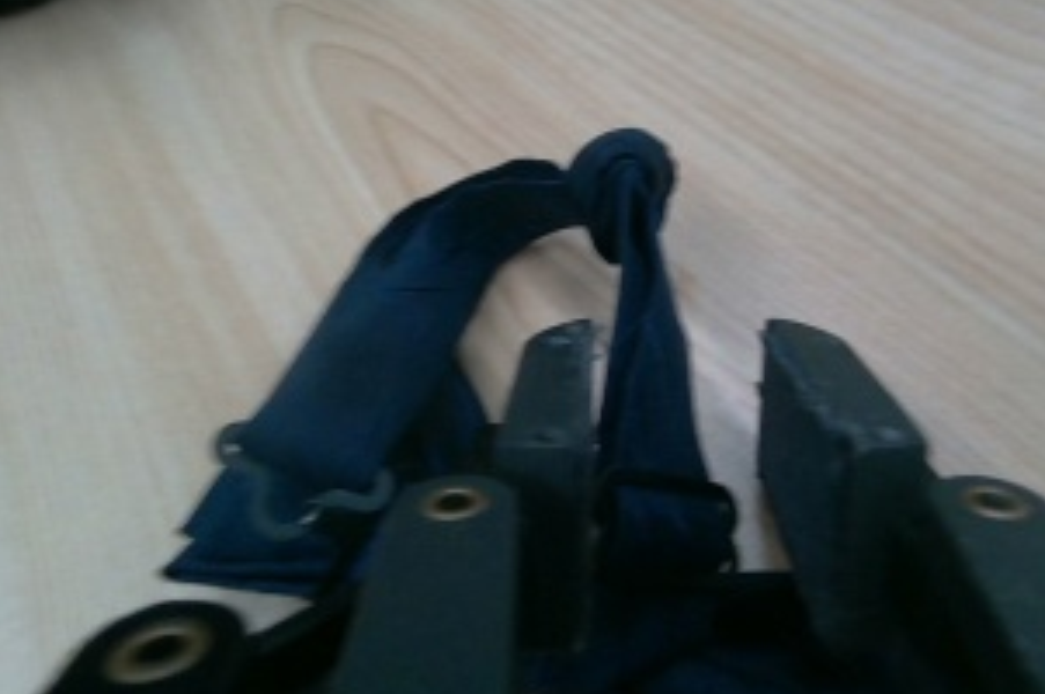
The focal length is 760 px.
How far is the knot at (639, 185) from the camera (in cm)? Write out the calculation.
Actual size: about 1.6 cm
Endpoints: (580, 210), (673, 172)
Apparent size = sqrt((673 - 580)^2 + (210 - 172)^2) = 100 px
Distance from the camera = focal length * actual size / apparent size = 760 * 1.6 / 100 = 12.2 cm
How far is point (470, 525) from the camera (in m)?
0.065
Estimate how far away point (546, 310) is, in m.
0.132
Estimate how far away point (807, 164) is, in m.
0.148
